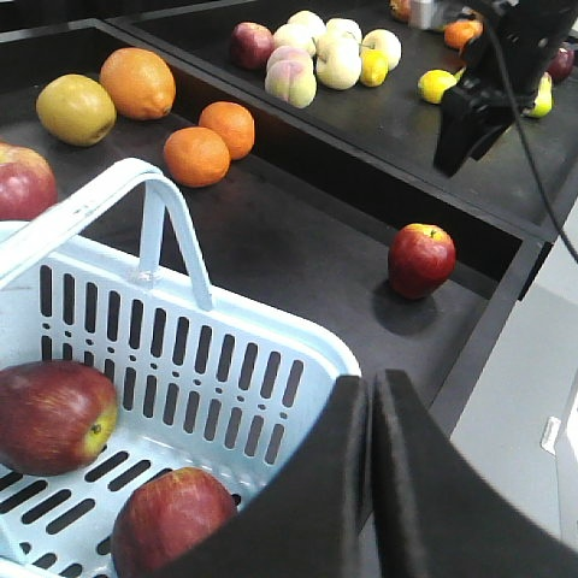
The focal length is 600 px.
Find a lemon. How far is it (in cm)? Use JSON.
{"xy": [76, 108], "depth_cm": 70.5}
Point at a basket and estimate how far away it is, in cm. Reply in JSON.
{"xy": [223, 378], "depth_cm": 44.0}
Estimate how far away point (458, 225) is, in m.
0.753
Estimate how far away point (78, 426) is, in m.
0.411
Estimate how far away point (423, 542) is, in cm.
6.5
